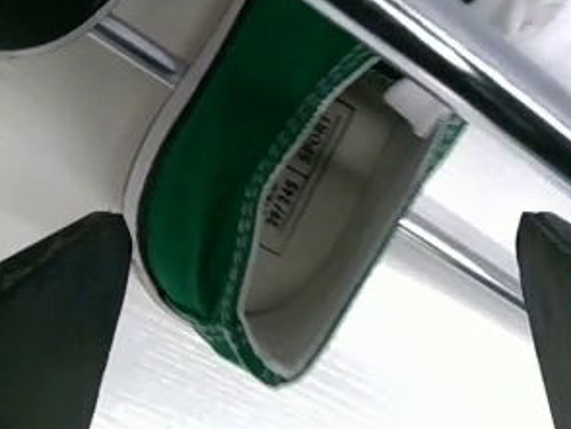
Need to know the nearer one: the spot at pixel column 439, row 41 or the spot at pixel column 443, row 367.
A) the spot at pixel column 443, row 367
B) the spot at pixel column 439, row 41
B

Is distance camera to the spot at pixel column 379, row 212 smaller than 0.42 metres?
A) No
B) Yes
B

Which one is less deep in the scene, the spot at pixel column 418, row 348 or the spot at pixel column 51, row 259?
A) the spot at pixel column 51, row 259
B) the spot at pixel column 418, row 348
A

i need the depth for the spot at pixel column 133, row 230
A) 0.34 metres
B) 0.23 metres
B

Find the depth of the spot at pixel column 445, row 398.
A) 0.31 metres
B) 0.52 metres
A

